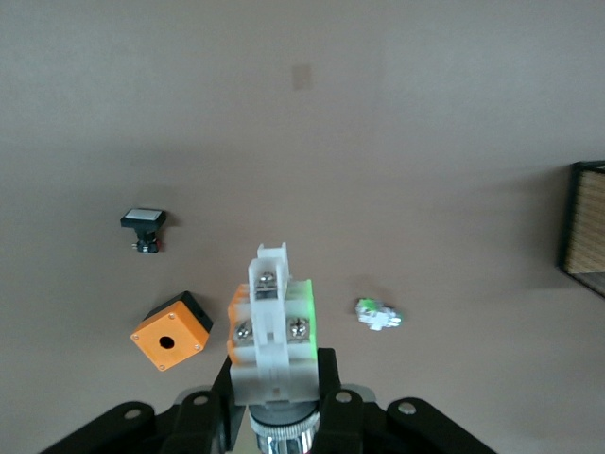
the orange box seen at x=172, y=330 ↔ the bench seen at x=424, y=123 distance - 44 centimetres
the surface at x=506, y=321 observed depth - 57 centimetres
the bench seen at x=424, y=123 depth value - 47 centimetres
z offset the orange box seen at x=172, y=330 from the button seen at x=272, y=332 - 38 centimetres
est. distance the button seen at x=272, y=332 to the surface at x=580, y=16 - 54 centimetres
